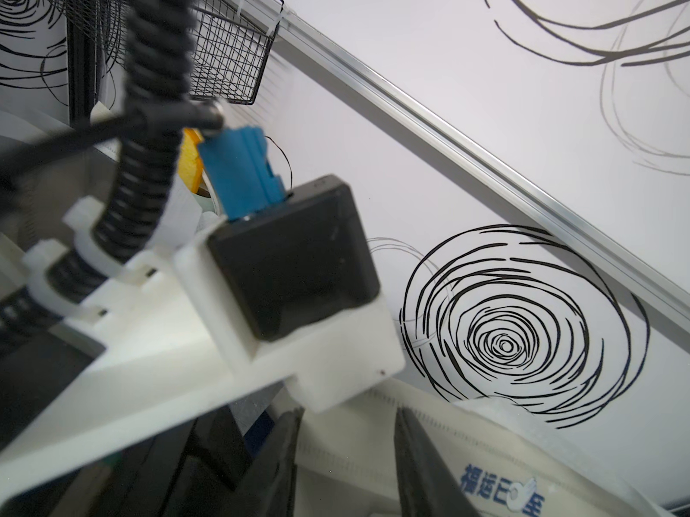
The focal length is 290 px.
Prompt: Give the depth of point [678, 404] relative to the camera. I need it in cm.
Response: 36.9cm.

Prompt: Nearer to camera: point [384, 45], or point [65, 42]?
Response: Point [384, 45].

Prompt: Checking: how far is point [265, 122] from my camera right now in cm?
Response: 48.3cm.

